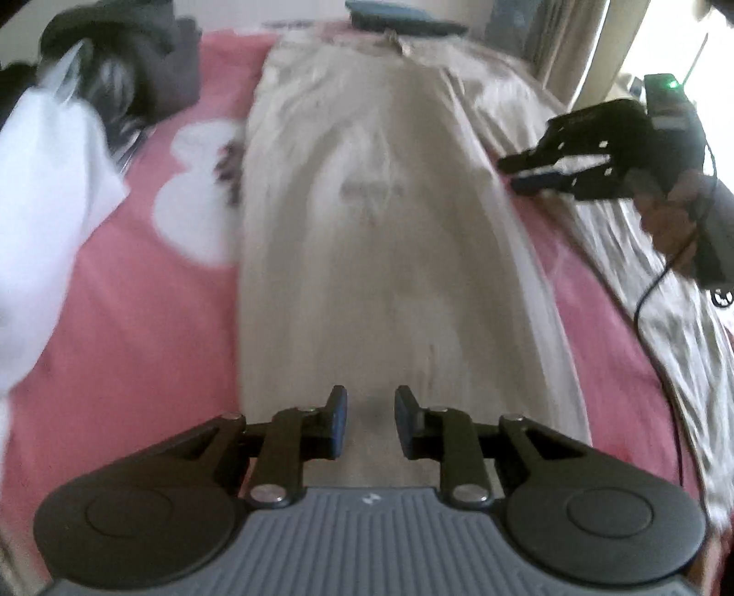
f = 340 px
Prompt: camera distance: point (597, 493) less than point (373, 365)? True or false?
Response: true

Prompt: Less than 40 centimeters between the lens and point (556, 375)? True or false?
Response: true

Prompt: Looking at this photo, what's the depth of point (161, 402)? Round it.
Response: around 15 centimeters

